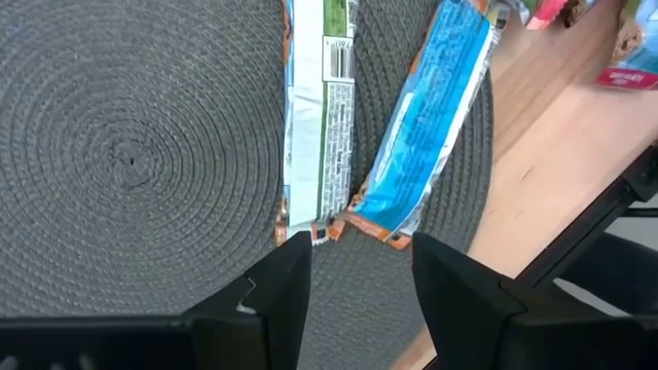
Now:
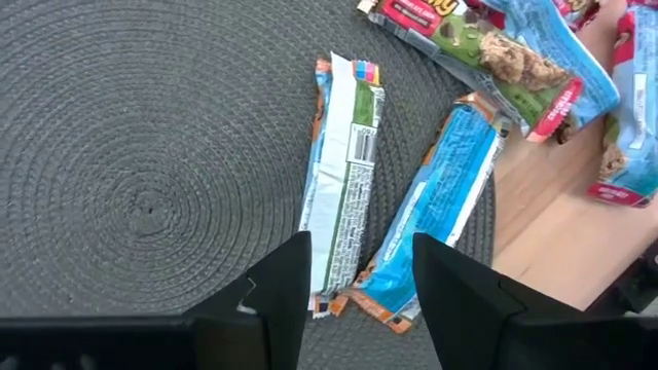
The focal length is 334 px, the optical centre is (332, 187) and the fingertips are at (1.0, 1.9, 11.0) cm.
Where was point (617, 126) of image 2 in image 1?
out of view
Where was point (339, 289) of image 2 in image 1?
[334, 214]
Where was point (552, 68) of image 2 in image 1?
out of view
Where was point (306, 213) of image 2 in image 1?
[288, 143]
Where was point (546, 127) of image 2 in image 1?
[550, 10]
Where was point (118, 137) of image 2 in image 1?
[77, 88]
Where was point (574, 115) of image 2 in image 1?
out of view
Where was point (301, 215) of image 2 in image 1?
[284, 146]
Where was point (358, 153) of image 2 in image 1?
[334, 70]
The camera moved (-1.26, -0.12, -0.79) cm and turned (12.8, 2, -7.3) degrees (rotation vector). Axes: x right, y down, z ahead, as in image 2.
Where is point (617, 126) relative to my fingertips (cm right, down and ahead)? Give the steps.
Match in image 1: out of view, so can't triangulate
Depth ≈ 19.4 cm
Right of the camera ≈ 16.8 cm
Down from the camera ≈ -3.6 cm
From the fingertips = (right, down, depth) - fingertips = (16.8, -3.6, 19.4) - (1.0, 1.9, 11.0) = (15.8, -5.5, 8.4) cm
Between the fingers? no
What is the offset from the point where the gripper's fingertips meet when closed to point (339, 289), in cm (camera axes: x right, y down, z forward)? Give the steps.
Match in image 1: (334, 214)
Lens distortion: small
Corrected for the turn = (334, 214) rotated by (-12.8, -2, 7.3) degrees = (314, 291)
Shift in x = 314 - 339 = -25 px
Pixels from centre = 314 - 332 = -18 px
Depth = (focal length · move right - pixels from centre · move ahead) / shift = (334 · (-1.26) - (-18) · (-0.79)) / (-25) = (-420.84 - 14.22) / (-25) = -435.06 / (-25) = 17.4 cm
Right of the camera = (x - centre x) · depth / focal length = (339 - 332) · 17.4 / 334 = 0.4 cm
Down from the camera = (y - centre y) · depth / focal length = (289 - 187) · 17.4 / 334 = 5.3 cm
From the fingertips = (right, down, depth) - fingertips = (0.4, 5.3, 17.4) - (1.0, 1.9, 11.0) = (-0.6, 3.4, 6.4) cm
Between the fingers? no
